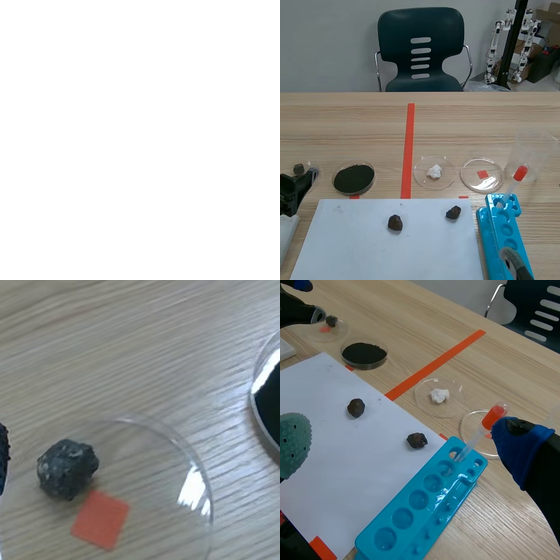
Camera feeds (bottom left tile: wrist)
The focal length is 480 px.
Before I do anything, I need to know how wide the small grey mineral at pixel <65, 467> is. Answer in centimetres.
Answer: 2.6
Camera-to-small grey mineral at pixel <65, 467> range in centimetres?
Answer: 18.3
